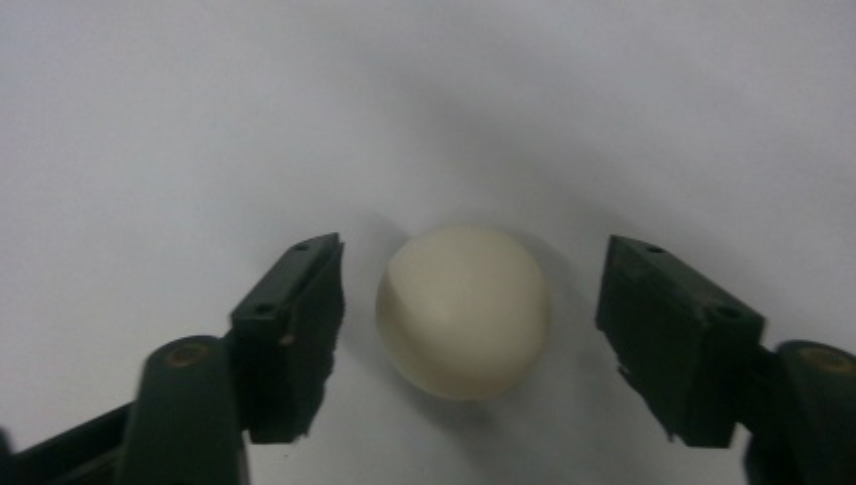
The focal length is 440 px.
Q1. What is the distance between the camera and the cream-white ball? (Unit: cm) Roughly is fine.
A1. 9

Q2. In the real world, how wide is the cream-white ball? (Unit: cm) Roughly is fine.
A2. 4

